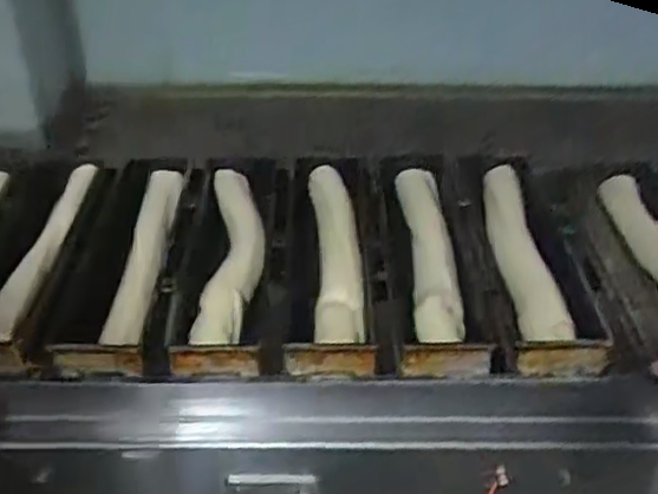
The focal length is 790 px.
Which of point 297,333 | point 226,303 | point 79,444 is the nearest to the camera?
point 79,444

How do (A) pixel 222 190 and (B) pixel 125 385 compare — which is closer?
(B) pixel 125 385

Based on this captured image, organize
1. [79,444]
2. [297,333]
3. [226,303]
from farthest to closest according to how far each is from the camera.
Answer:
[297,333] > [226,303] > [79,444]

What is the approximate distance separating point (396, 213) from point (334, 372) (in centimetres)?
38.3

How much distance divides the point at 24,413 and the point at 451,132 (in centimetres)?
66.8

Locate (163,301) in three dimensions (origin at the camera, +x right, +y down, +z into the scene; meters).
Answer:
(-0.170, 0.056, 0.813)

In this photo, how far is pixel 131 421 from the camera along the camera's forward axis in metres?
0.74

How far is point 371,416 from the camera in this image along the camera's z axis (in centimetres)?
73.9

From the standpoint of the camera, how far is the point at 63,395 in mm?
743

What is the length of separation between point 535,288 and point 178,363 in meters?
0.38

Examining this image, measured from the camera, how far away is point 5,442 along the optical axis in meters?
0.73

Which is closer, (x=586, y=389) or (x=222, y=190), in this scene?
(x=586, y=389)

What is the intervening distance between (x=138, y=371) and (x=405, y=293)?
46.8cm

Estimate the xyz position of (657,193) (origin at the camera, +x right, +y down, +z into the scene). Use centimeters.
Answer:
(41.1, -6.7, 99.5)

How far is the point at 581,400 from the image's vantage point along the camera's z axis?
2.471ft

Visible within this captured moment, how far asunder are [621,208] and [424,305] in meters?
0.33

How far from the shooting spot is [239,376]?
756mm

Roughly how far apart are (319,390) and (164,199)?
42.7cm

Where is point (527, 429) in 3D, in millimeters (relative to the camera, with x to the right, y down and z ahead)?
(186, 171, 743)

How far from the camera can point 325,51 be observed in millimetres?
768

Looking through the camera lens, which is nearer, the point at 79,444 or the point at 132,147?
the point at 79,444

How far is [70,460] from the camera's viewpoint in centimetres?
74.9

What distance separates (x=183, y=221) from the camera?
3.121ft
